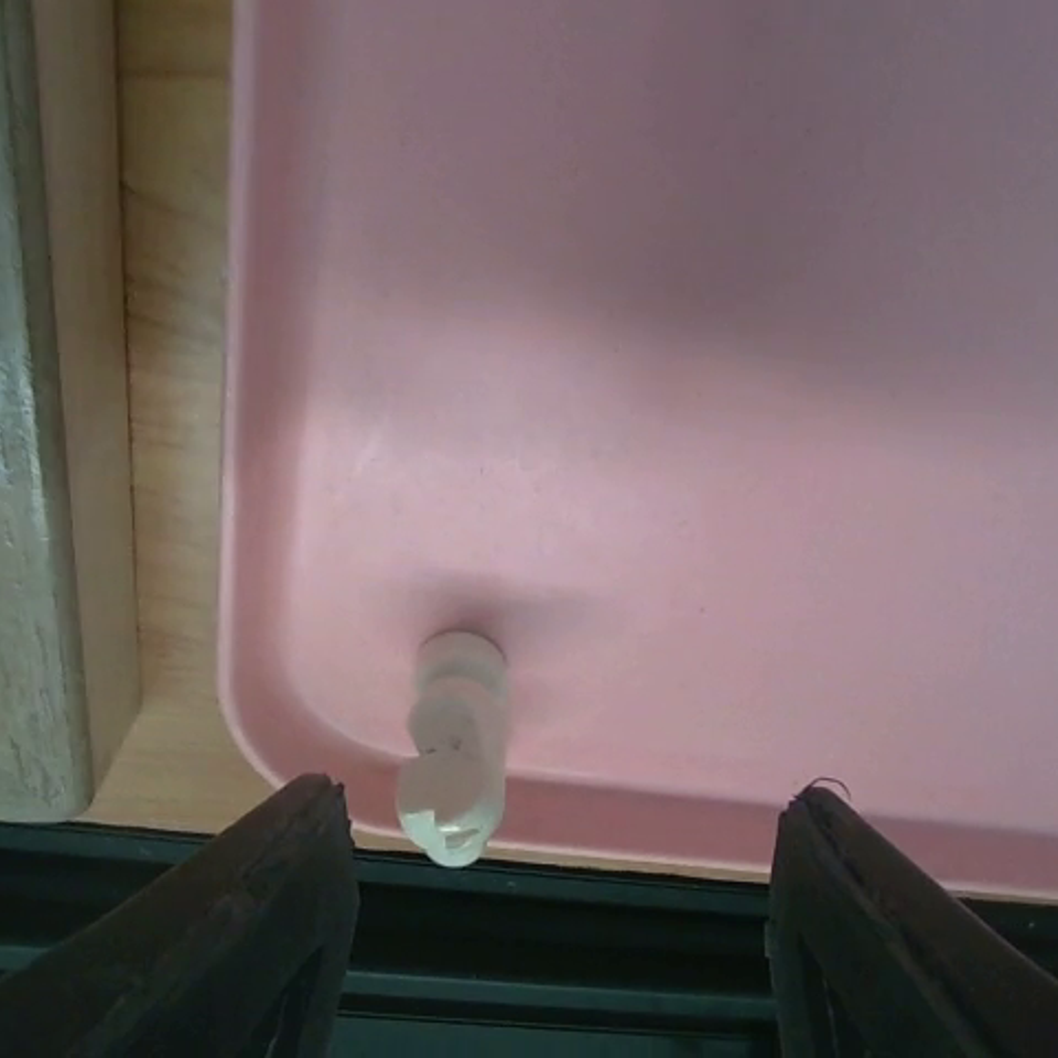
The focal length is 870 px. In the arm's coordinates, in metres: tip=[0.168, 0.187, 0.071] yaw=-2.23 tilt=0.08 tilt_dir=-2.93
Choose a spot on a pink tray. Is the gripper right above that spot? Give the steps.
Pink tray: at (768, 362)
Where the gripper would land: (551, 560)
Offset right in the picture ≈ 0.033 m
Offset up in the picture ≈ 0.034 m
Picture right, in the arm's axes = (cos(yaw), sin(yaw)) = (cos(-2.23), sin(-2.23)) = (-0.612, -0.790)
Picture up, in the arm's axes = (-sin(yaw), cos(yaw)) = (0.790, -0.612)
Move = offset right × picture right + offset up × picture up = 0.033 × (-0.612, -0.790) + 0.034 × (0.790, -0.612) = (0.007, -0.047) m
Target = tip + move = (0.168, 0.187) + (0.007, -0.047) = (0.175, 0.140) m
Length of the move = √(0.007² + (-0.047)²) = 0.048 m
Lined up (within 0.02 m)? 0.048 ≥ 0.02, so no
